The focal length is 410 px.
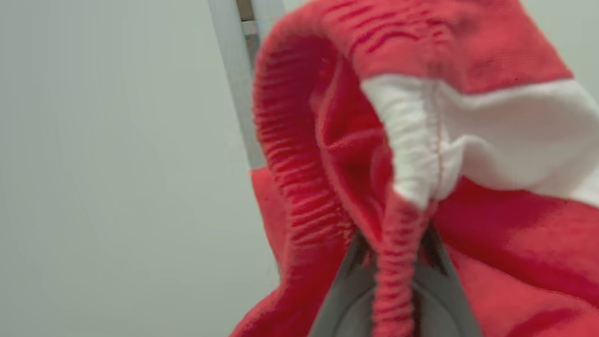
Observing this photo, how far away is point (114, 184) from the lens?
0.521m

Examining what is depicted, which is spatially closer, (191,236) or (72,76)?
(72,76)

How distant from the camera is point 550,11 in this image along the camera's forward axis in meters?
0.670

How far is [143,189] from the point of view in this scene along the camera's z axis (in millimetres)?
532

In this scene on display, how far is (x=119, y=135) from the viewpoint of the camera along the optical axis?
1.685ft

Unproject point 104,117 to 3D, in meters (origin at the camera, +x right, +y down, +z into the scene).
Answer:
(-0.215, -0.056, 0.505)

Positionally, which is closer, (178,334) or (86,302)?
(86,302)

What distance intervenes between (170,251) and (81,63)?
24.0cm

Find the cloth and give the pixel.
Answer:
(514, 283)

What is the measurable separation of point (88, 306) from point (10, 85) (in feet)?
0.877

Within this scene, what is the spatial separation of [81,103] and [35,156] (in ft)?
0.248

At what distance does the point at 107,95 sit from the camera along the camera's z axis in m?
0.502

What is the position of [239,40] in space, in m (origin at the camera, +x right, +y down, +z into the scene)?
(-0.071, -0.158, 0.533)

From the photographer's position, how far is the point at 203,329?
0.593 meters

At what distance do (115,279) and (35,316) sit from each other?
0.305 ft

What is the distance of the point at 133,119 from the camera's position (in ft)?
1.688

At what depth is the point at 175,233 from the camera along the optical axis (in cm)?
55.5
